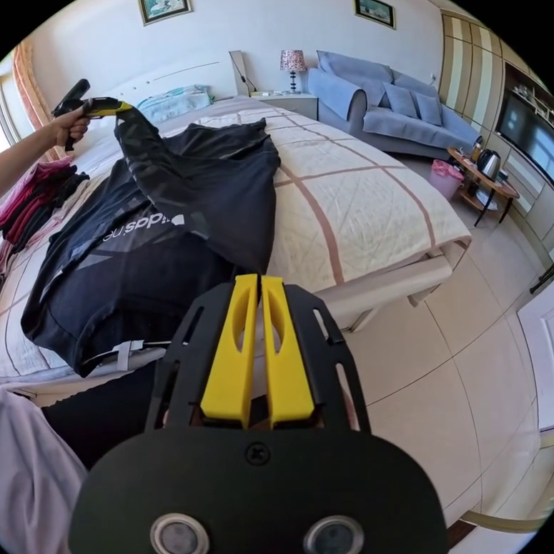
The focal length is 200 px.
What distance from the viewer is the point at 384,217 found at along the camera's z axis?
0.911 feet

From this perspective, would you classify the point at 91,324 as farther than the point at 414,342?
No

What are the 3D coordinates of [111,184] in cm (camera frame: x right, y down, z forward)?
(-46.9, -28.8, 42.8)

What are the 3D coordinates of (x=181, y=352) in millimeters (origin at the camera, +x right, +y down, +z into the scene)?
(-38, 29, 69)

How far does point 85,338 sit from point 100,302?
0.070 metres

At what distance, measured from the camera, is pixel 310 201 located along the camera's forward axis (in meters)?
0.290

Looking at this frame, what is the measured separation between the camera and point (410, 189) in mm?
316

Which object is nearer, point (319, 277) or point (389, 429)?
point (319, 277)

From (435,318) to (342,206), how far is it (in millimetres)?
980

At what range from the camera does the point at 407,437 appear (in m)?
0.538

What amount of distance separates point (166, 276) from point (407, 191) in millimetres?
424

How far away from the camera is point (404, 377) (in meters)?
0.692

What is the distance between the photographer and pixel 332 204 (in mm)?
286

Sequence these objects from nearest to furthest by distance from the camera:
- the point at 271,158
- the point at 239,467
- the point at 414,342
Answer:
the point at 239,467 → the point at 271,158 → the point at 414,342

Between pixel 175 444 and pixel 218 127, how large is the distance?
93.6 centimetres

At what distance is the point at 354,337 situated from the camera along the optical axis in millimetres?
809

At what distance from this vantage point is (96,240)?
0.926 feet

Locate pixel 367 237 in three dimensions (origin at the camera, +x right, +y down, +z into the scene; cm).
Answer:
(13.0, -5.8, 27.1)

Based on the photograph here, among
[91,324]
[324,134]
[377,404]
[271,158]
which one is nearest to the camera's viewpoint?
[91,324]

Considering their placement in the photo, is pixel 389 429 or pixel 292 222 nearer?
pixel 292 222

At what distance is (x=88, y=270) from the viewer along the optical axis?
251 millimetres

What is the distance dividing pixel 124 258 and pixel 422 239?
0.482m

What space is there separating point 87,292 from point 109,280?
0.053 metres
